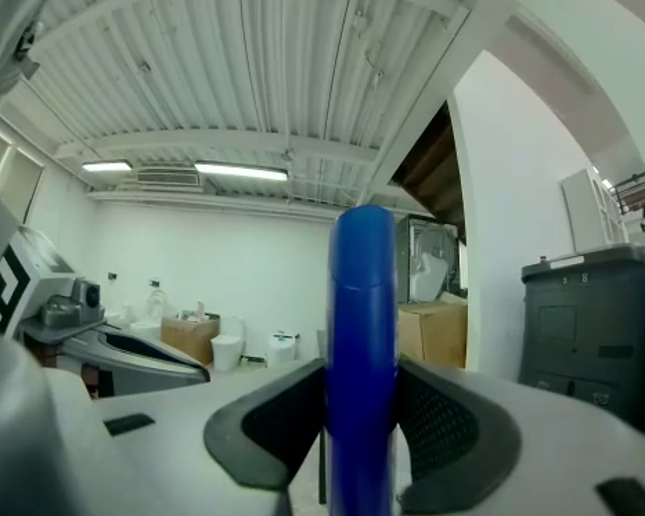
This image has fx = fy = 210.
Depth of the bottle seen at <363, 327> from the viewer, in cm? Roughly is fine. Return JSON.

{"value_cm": 8}

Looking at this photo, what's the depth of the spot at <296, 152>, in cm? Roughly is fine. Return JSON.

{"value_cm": 219}

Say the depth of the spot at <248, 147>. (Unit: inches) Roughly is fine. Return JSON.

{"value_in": 86}

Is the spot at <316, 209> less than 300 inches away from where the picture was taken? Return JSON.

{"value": true}

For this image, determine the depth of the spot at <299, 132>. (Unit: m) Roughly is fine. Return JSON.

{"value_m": 2.12}

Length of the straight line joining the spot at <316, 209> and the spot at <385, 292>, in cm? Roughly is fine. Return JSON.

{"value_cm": 329}

